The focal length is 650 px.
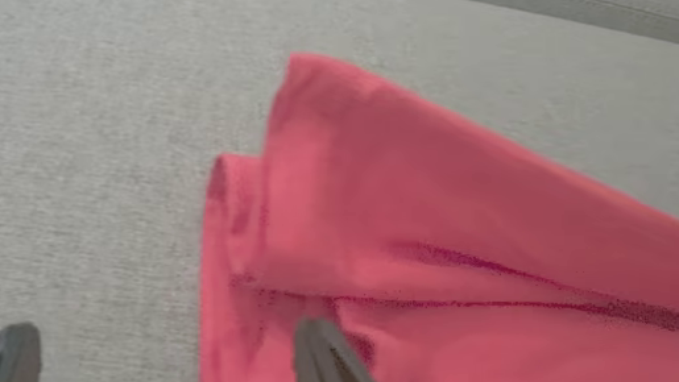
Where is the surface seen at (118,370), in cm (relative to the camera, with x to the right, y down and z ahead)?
(-5.1, 4.2, 14.1)

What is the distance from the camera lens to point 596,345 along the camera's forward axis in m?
0.184

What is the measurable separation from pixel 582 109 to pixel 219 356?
0.688ft

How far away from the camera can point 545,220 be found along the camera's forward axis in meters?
0.181

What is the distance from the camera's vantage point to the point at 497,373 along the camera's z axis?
0.556 ft

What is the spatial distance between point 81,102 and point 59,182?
0.144ft

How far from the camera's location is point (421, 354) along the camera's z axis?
0.550 ft

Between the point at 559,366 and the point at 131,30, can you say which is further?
the point at 131,30

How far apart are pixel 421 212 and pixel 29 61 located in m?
0.152

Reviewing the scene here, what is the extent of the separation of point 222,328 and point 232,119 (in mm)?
96

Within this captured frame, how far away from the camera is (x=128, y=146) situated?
0.665 ft

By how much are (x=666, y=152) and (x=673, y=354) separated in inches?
4.84

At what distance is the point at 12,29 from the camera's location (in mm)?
243

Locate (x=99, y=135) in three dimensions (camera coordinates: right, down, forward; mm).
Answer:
(-77, -20, 203)

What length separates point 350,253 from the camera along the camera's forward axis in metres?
0.173

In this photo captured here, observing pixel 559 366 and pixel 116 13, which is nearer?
pixel 559 366

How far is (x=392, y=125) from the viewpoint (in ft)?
0.558

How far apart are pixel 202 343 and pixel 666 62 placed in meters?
0.323

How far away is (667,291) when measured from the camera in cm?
19.3

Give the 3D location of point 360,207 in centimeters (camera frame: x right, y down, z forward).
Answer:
(0.5, 0.4, 17.5)
